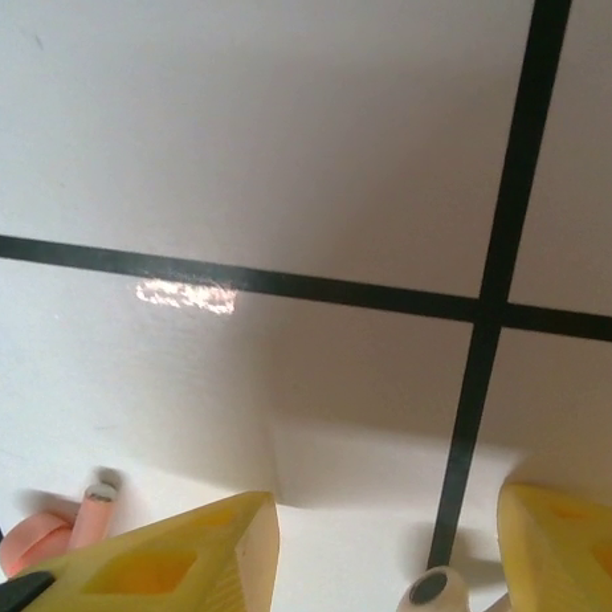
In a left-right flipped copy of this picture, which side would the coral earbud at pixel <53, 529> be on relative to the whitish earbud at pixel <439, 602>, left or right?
right
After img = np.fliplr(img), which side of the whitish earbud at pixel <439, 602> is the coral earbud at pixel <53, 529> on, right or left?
right
